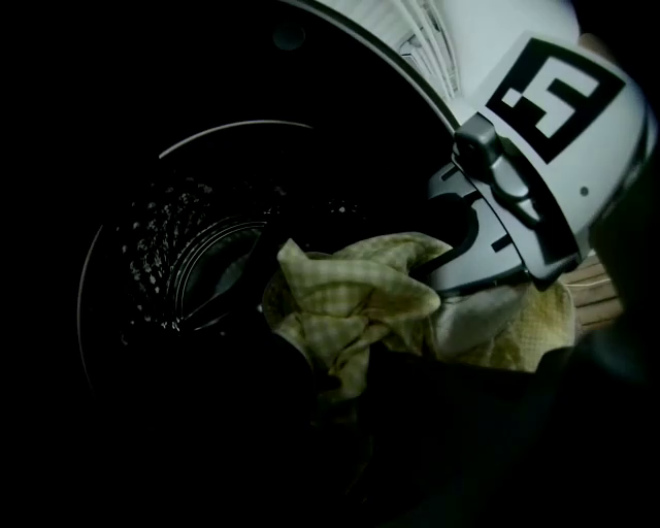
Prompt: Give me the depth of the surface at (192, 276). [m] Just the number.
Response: 0.298

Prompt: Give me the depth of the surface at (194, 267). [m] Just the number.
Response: 0.305

